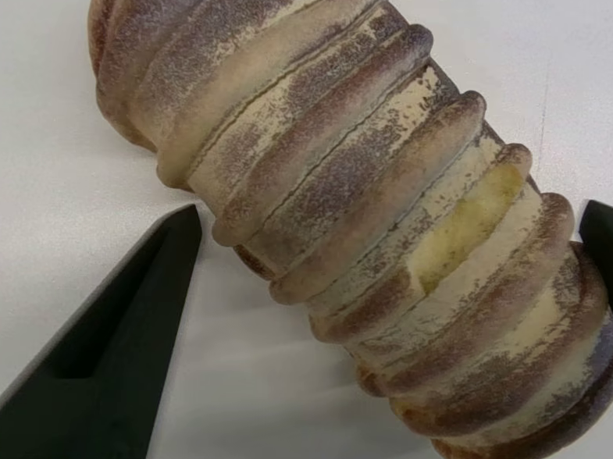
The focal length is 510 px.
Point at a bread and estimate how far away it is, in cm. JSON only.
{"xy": [273, 80], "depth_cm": 9.8}
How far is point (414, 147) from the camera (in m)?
0.101
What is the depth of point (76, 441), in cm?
6.3
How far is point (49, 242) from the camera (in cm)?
13.1
